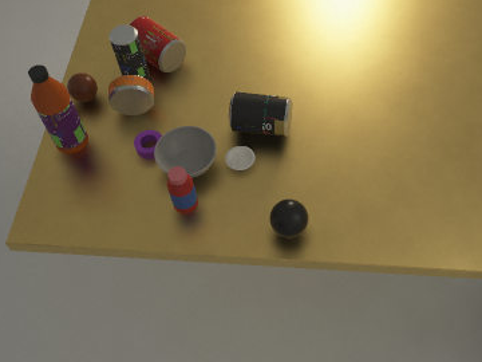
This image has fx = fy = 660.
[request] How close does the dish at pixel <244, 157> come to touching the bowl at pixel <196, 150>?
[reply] around 22 mm
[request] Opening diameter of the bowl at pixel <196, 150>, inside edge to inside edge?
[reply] around 108 mm
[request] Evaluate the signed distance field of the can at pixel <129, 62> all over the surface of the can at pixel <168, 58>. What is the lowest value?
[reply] around 10 mm
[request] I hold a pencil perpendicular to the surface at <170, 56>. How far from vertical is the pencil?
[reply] around 89°
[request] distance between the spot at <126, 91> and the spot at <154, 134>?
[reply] around 94 mm
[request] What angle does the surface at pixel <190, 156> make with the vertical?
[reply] around 88°
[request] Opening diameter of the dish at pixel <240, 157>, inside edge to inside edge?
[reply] around 47 mm
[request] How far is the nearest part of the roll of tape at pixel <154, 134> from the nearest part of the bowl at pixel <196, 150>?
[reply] around 8 mm
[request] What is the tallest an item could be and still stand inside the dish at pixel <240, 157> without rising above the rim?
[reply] around 8 mm
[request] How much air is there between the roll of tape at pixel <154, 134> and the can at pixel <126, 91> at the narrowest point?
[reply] around 53 mm
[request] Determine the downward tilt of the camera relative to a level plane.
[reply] around 56°
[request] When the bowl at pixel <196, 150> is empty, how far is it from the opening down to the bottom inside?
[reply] around 38 mm
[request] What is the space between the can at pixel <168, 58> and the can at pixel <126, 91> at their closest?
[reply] around 56 mm
